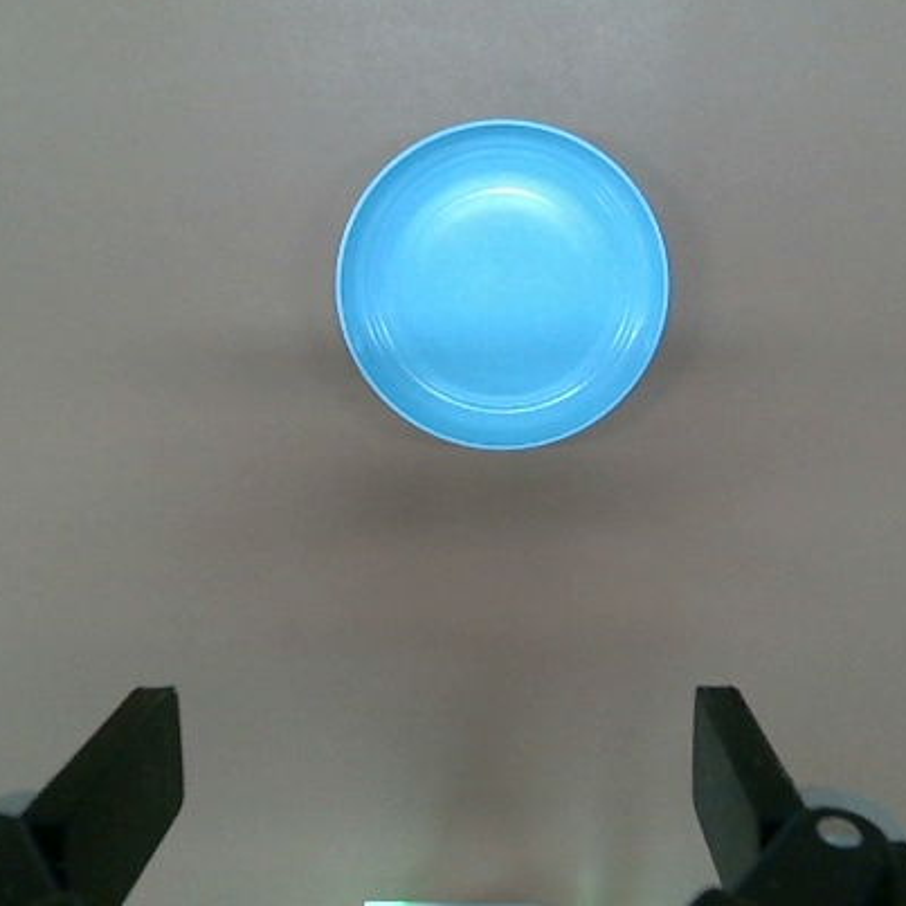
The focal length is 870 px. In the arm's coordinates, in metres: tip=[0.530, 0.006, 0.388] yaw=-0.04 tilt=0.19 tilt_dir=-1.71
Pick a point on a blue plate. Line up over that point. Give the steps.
Blue plate: pixel (504, 313)
Going straight down, the gripper lands at: (489, 307)
Gap right in the image ≈ 0.009 m
Gap up in the image ≈ -0.004 m
Image right, in the arm's axes = (cos(yaw), sin(yaw)) = (cos(-0.04), sin(-0.04)) = (0.999, -0.040)
Image up, in the arm's axes = (-sin(yaw), cos(yaw)) = (0.040, 0.999)
Move = gap right × image right + gap up × image up = 0.009 × (0.999, -0.040) + (-0.004) × (0.040, 0.999) = (0.009, -0.004) m
Target = tip + move = (0.530, 0.006) + (0.009, -0.004) = (0.539, 0.002) m
Length of the move = √(0.009² + (-0.004)²) = 0.010 m
Lined up before the move (within 0.02 m)? 0.010 < 0.02, so yes
